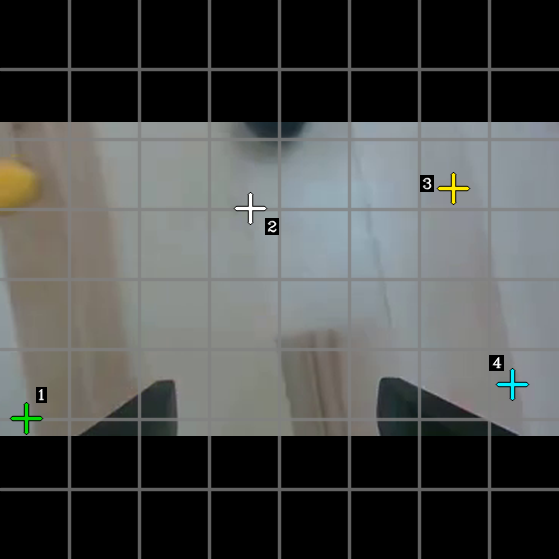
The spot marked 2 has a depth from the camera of 19 cm.
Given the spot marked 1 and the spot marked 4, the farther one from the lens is the spot marked 4.
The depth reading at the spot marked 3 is 20 cm.
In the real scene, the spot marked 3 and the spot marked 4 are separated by 8 cm, point to point.
